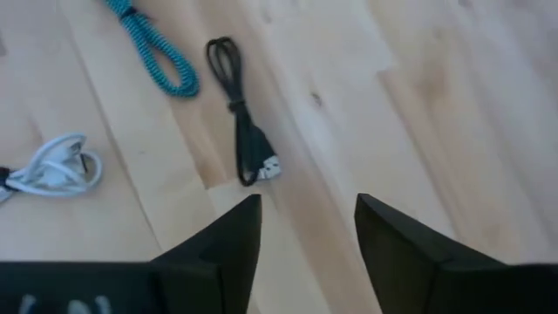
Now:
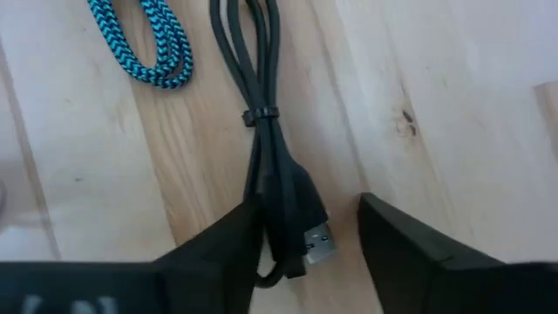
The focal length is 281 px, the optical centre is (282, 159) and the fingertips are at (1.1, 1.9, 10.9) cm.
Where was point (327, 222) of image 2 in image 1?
[277, 157]
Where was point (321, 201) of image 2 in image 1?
[271, 146]
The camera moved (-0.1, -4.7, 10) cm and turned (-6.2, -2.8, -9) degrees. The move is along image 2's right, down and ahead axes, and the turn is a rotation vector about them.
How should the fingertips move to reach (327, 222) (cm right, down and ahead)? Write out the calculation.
In image 1: (277, 157)
Lens distortion: small
Corrected for the turn = (277, 157) rotated by (6.2, 2.8, 9) degrees = (293, 127)
Shift in y = 127 − 222 = -95 px
Pixels from centre = 127 − 159 = -32 px
Depth = (focal length × move down − pixels from centre × move ahead) / shift = (281 × (-4.7) − (-32) × 10) / (-95) = (-1320.7 − (-320)) / (-95) = -1000.7 / (-95) = 10.5 cm
Right of the camera = (x − centre x) × depth / focal length = (327 − 282) × 10.5 / 281 = 1.7 cm
Down from the camera = (y − centre y) × depth / focal length = (222 − 159) × 10.5 / 281 = 2.4 cm
From the fingertips = (right, down, depth) − fingertips = (1.7, 2.4, 10.5) − (1.1, 1.9, 10.9) = (0.6, 0.5, -0.4) cm
Between the fingers? yes
